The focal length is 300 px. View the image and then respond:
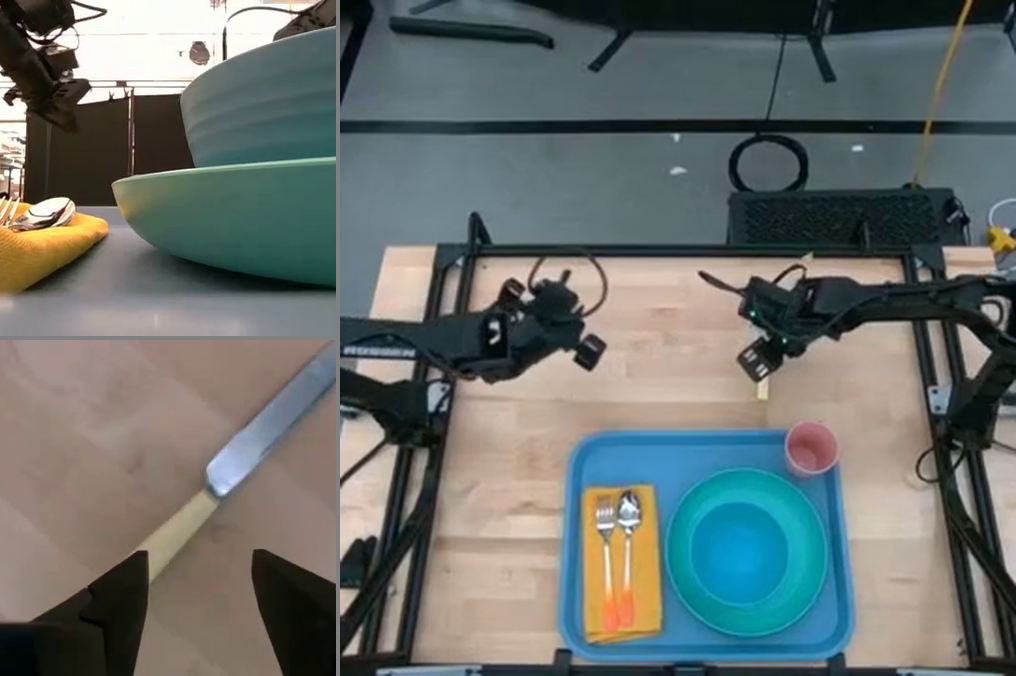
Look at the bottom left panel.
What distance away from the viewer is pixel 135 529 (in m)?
0.14

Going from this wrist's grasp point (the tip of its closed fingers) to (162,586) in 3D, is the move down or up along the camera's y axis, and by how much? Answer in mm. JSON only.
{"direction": "down", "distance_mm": 19}

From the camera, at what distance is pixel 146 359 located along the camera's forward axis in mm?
138

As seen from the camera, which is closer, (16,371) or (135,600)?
(135,600)

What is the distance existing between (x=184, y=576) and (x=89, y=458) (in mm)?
72

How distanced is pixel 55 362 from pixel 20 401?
24mm

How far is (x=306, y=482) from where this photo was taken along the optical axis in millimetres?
139

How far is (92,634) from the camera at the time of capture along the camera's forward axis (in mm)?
52

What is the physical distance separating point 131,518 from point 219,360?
83 millimetres

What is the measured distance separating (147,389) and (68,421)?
0.04 m

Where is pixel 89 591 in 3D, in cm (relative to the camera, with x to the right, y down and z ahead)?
(-1.9, 2.0, 7.1)

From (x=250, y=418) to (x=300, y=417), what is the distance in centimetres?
2.3

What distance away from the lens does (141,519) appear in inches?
5.65

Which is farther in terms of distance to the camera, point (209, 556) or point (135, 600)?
point (209, 556)

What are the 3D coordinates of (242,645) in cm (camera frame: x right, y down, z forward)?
(3.6, 6.8, 14.6)

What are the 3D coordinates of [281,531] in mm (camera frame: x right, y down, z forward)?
(54, 11, 141)

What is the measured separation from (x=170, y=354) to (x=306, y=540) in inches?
4.23

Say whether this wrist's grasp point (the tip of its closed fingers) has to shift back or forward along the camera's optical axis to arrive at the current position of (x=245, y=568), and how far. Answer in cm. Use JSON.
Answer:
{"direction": "forward", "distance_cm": 3.4}

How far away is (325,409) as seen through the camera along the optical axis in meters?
0.14

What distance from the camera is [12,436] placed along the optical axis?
0.470ft

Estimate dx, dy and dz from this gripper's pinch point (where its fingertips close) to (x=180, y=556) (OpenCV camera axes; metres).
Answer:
(-0.005, 0.004, 0.035)

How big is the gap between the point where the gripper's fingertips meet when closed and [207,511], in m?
0.04

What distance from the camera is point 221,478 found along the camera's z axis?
13.8cm

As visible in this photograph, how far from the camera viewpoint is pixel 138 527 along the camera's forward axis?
144mm
